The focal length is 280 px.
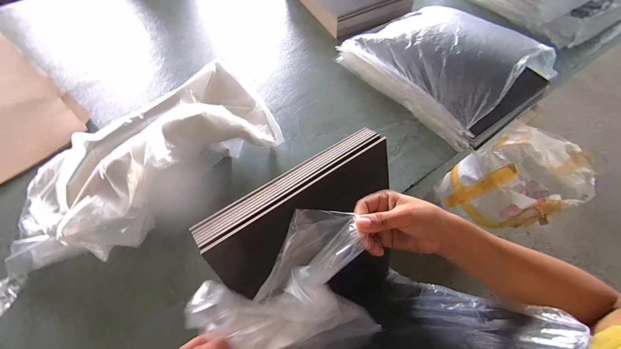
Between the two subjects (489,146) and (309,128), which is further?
(489,146)

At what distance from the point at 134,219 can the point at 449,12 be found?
78.2 centimetres

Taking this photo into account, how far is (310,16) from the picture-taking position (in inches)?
33.22

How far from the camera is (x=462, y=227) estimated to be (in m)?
0.306

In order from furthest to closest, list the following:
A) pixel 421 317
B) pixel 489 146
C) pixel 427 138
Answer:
pixel 489 146 → pixel 427 138 → pixel 421 317

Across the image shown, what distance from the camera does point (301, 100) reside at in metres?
0.638

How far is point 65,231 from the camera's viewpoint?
1.234 feet

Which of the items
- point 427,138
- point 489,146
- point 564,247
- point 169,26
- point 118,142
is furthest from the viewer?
point 564,247

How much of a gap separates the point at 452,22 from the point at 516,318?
56.4 centimetres

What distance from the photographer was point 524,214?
3.158ft

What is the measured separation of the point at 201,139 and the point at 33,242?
0.342 metres

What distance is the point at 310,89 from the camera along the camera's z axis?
25.95 inches

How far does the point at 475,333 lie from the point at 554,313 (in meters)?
0.079

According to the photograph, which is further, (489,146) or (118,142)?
(489,146)

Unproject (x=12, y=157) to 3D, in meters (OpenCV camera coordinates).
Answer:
(-0.628, -0.036, 0.584)

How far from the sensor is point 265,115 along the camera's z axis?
552 millimetres

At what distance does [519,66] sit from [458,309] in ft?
1.379

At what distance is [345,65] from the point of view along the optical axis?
688 millimetres

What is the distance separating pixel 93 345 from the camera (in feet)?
1.333

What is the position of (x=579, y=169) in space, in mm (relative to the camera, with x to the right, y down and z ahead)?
(961, -19, 988)

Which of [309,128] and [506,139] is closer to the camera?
[309,128]

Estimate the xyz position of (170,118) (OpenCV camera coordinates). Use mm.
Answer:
(-229, -93, 455)

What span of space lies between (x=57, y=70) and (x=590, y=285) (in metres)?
1.142
